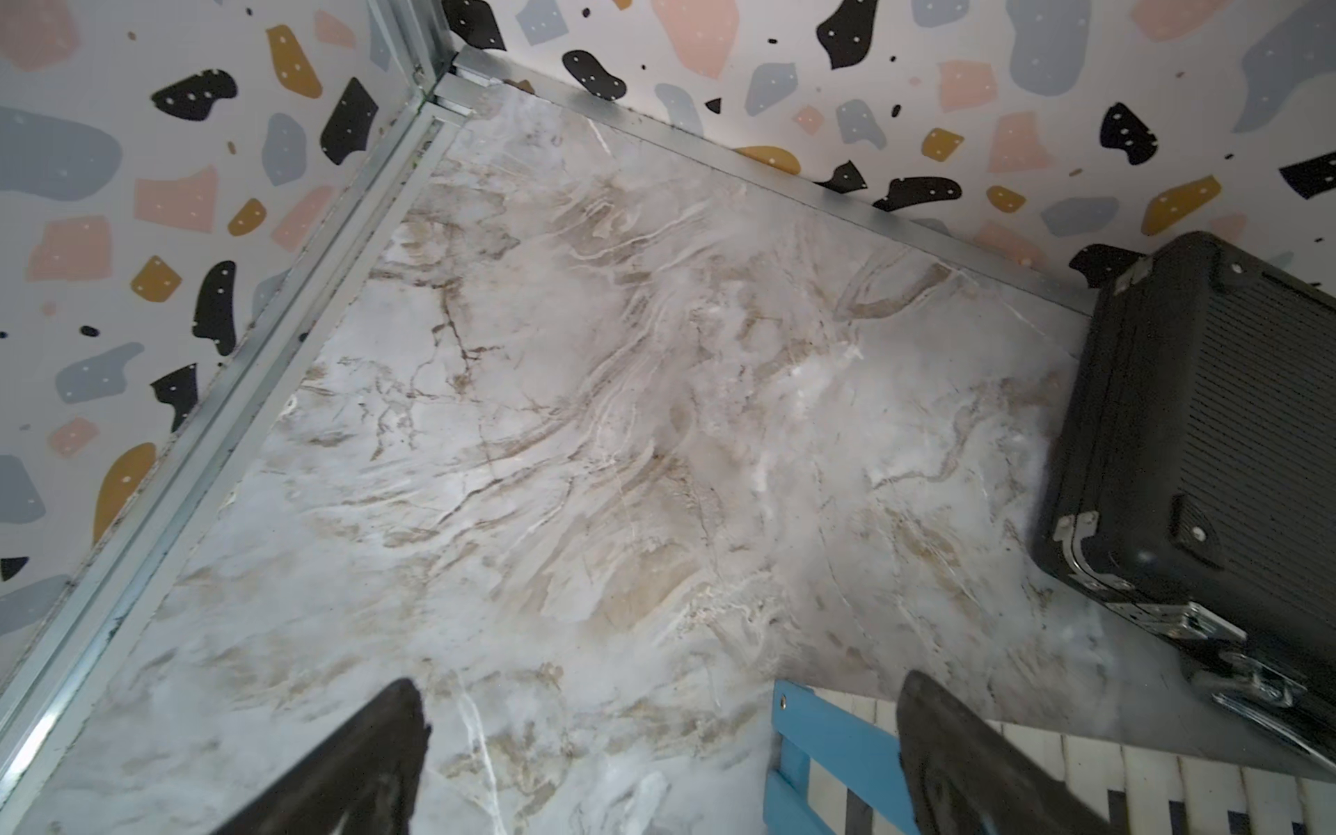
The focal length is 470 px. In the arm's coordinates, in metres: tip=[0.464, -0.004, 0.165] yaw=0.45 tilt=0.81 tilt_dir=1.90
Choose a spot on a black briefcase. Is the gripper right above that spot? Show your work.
Black briefcase: at (1193, 447)
Where the gripper would land: (623, 643)
Offset right in the picture ≈ 0.271 m
Offset up in the picture ≈ 0.082 m
Picture right, in the arm's axes = (cos(yaw), sin(yaw)) = (cos(0.45), sin(0.45)) = (0.900, 0.435)
Picture up, in the arm's axes = (-sin(yaw), cos(yaw)) = (-0.435, 0.900)
Move = offset right * picture right + offset up * picture up = 0.271 * (0.900, 0.435) + 0.082 * (-0.435, 0.900) = (0.208, 0.192) m
Goal = tip + move = (0.464, -0.004) + (0.208, 0.192) = (0.672, 0.188) m
Distance to move = sqrt(0.208^2 + 0.192^2) = 0.283 m
Lined up (within 0.02 m)? 0.283 >= 0.02, so no
